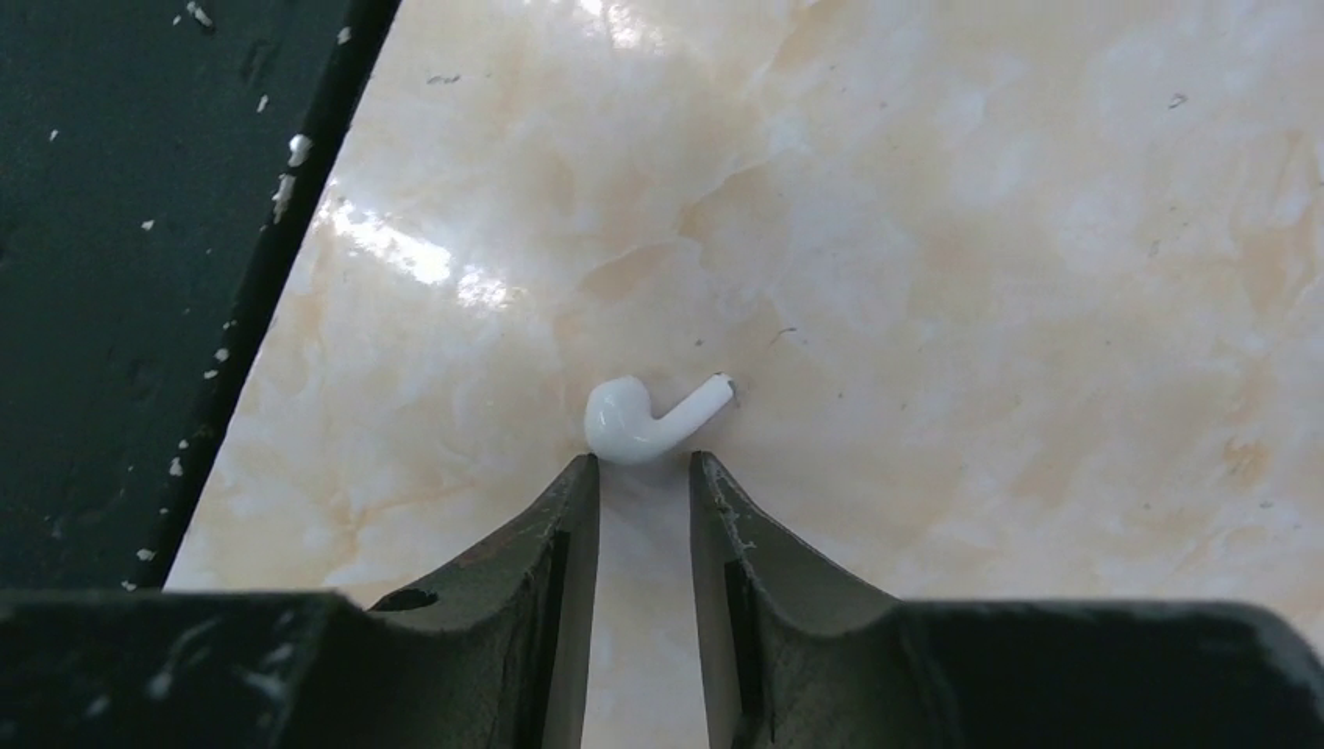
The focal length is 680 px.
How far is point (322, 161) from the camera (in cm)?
12.7
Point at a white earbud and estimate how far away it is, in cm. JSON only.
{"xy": [631, 437], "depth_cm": 14.7}
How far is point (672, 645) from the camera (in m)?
0.171
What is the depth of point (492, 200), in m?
0.131
